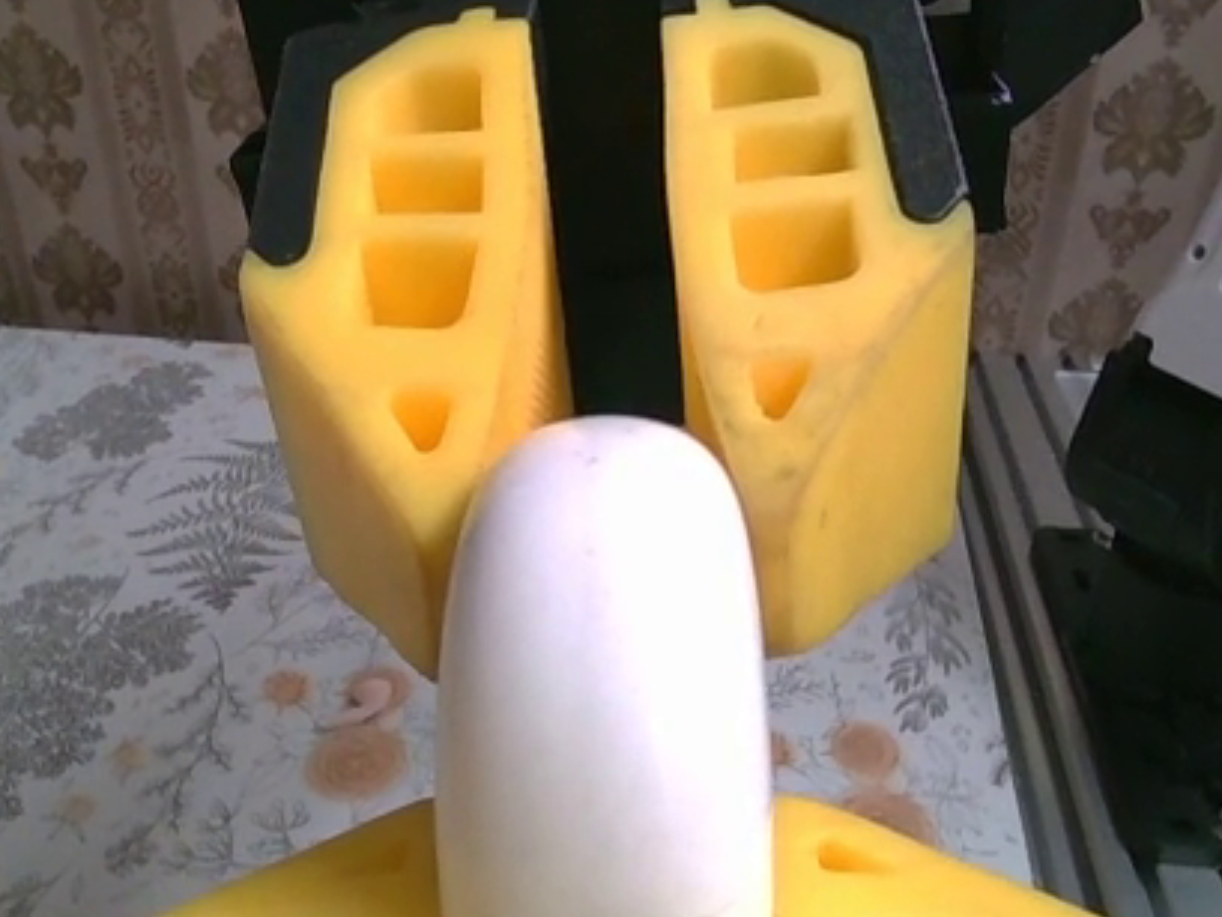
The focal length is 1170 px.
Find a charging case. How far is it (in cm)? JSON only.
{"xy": [608, 763], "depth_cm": 6.2}
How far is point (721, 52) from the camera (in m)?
0.114
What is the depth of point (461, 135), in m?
0.110
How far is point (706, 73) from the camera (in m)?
0.113
